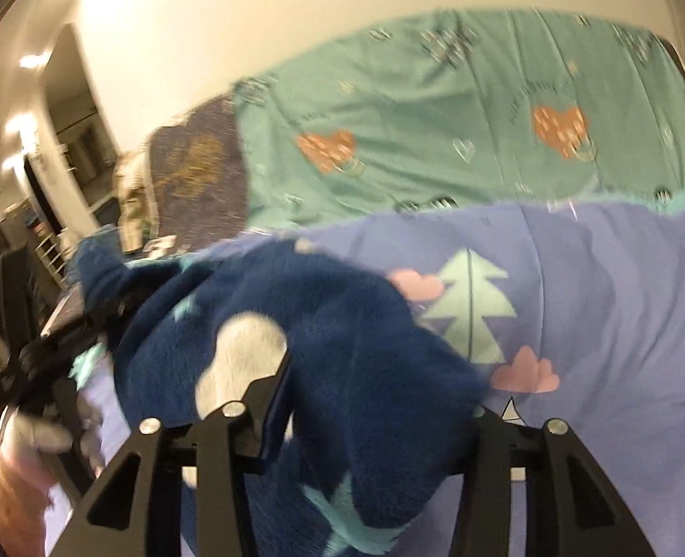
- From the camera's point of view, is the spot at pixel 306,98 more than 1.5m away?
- no
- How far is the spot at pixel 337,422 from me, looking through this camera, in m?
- about 0.093m
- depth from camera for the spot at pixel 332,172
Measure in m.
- about 0.686m
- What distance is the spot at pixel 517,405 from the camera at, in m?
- about 0.216m
